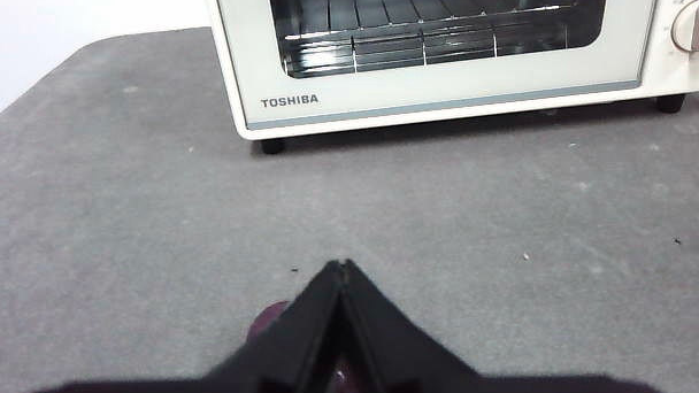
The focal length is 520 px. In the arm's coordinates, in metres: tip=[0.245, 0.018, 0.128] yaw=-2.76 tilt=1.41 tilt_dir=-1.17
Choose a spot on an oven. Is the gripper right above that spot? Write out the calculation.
Oven: pixel (423, 97)
Going straight down, the gripper lands: below the picture
Error right in the picture ≈ 0.055 m
Error up in the picture ≈ 0.270 m
Picture right, in the arm's axes = (cos(yaw), sin(yaw)) = (cos(-2.76), sin(-2.76)) = (-0.928, -0.372)
Picture up, in the arm's axes = (-sin(yaw), cos(yaw)) = (0.372, -0.928)
Move = error right × picture right + error up × picture up = 0.055 × (-0.928, -0.372) + 0.270 × (0.372, -0.928) = (0.049, -0.271) m
Target = tip + move = (0.245, 0.018) + (0.049, -0.271) = (0.294, -0.253) m
Length of the move = √(0.049² + (-0.271)²) = 0.275 m
Lined up (within 0.02 m)? 0.275 ≥ 0.02, so no
